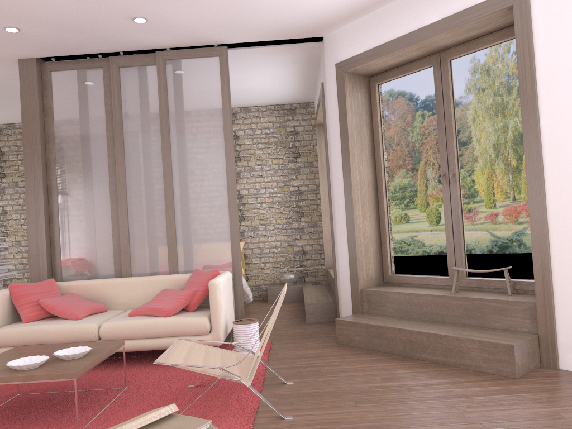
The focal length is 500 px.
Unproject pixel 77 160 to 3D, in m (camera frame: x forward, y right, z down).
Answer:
(5.59, -2.36, -0.62)

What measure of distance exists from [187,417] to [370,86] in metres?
4.18

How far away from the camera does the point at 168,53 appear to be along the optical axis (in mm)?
5496

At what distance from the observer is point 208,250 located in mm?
5446

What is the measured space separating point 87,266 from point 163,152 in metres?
1.54

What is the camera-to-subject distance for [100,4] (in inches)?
172

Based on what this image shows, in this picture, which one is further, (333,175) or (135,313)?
(333,175)

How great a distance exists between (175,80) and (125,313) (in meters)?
2.56

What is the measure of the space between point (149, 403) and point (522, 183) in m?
3.42

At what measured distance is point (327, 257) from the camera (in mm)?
7796

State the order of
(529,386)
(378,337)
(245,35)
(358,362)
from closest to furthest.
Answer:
(529,386)
(358,362)
(378,337)
(245,35)

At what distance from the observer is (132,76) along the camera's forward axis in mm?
5561

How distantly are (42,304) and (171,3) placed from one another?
305 cm

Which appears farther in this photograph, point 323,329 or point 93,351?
point 323,329

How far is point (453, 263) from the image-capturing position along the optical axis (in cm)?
469

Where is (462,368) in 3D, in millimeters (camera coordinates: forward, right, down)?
(3819, 1359, 1186)

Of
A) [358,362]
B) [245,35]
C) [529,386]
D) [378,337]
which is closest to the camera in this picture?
[529,386]

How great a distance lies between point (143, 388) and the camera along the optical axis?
3803mm

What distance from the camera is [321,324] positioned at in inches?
231

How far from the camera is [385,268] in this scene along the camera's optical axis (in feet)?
17.5

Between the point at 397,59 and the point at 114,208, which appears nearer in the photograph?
the point at 397,59

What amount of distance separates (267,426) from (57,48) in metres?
4.50

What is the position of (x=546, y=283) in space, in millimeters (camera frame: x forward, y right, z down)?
(3672, 1931, 511)
